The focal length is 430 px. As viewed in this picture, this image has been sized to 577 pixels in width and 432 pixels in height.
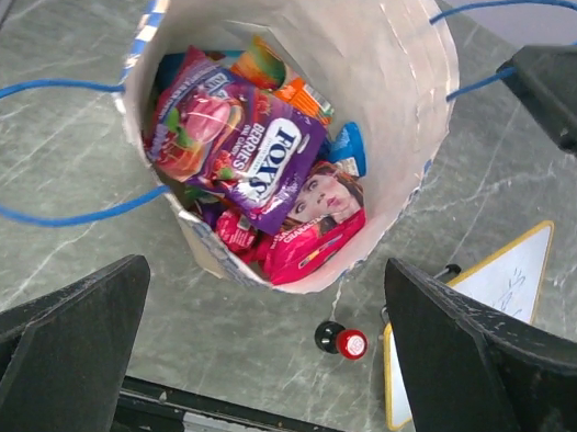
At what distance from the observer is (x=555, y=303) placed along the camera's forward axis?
745mm

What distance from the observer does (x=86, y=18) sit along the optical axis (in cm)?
51.5

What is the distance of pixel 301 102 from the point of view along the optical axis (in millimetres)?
458

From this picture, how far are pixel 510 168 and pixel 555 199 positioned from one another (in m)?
0.116

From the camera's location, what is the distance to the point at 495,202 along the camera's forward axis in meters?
0.719

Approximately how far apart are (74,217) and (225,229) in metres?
0.188

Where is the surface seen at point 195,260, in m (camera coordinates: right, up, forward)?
(-0.114, -0.055, 0.529)

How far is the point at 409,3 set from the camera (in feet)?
1.224

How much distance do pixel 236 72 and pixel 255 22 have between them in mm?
76

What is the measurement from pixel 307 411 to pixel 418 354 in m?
0.499

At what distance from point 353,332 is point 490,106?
48.2 centimetres

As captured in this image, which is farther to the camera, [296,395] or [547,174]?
[547,174]

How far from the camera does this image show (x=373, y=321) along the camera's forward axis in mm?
611

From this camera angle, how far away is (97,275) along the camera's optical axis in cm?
12.5

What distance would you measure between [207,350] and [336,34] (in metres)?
0.392

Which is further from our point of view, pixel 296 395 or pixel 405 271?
pixel 296 395

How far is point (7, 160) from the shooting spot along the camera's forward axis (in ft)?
1.533

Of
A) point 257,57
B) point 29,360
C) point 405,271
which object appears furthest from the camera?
point 257,57

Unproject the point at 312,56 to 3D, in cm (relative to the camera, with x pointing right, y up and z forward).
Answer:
(2.7, 18.4, 49.3)

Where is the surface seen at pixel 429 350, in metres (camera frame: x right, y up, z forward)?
(0.034, -0.033, 0.105)

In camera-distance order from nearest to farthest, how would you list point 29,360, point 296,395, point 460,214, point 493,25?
point 29,360
point 296,395
point 460,214
point 493,25

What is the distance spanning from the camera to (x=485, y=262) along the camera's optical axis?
1.705 feet

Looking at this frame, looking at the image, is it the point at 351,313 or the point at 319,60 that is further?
the point at 351,313
